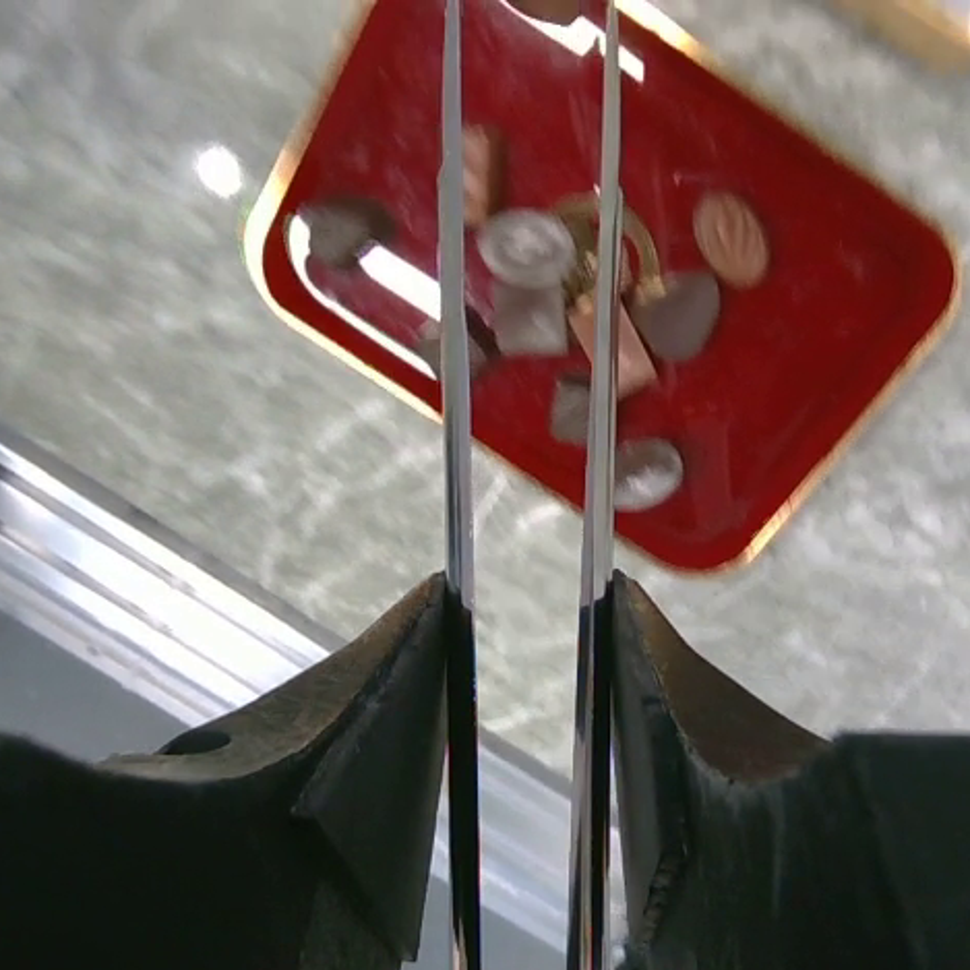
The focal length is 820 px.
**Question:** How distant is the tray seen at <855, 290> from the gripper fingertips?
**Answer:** Roughly 22.3 cm.

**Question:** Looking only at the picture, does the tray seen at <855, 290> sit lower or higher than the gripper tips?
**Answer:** Higher.

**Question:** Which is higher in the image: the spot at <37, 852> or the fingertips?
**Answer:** The fingertips.

